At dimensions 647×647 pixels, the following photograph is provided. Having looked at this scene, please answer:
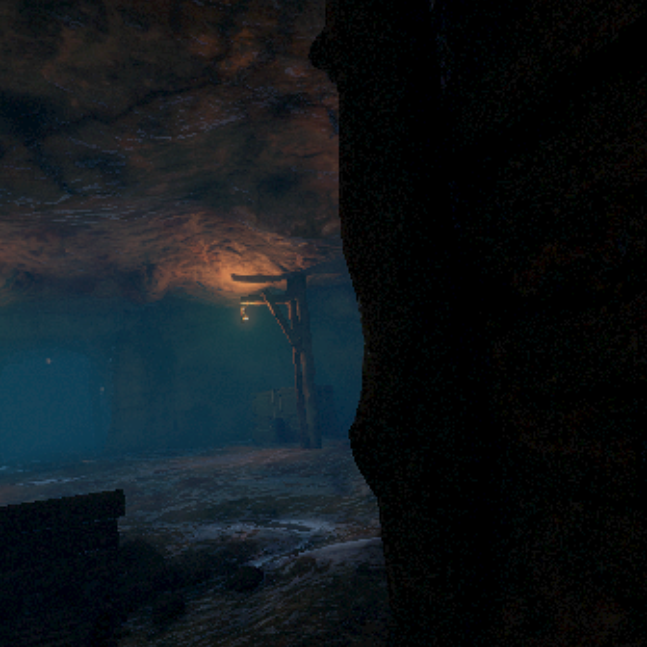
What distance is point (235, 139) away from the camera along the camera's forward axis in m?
8.81

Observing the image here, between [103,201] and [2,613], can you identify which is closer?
[2,613]

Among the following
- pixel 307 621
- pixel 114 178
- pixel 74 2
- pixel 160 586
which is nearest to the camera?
pixel 307 621

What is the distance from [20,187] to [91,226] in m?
4.95

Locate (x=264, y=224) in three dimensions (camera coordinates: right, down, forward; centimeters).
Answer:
(-109, -181, 1170)

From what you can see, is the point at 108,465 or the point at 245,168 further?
the point at 108,465

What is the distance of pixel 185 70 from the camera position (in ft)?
22.0

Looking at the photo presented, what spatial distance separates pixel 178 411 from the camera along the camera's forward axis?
2356cm

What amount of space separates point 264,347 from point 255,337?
0.53 metres

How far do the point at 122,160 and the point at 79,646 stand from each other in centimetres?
679

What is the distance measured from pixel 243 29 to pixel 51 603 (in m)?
5.21

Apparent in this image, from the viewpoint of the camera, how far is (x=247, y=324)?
78.3ft

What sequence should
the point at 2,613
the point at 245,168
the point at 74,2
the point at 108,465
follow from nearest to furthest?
the point at 2,613
the point at 74,2
the point at 245,168
the point at 108,465

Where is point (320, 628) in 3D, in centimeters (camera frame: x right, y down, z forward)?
(-2, 166, 327)

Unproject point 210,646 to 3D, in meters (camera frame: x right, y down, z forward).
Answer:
(-0.61, 1.75, 3.30)

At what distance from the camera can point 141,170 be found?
923cm

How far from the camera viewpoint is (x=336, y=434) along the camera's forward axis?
20130 mm

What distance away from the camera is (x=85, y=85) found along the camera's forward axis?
688 centimetres

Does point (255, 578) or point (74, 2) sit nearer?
point (255, 578)

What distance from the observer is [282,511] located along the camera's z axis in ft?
25.2

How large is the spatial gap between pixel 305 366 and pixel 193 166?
801cm

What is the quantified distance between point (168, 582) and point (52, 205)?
21.5 ft

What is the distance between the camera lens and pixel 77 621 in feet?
13.5
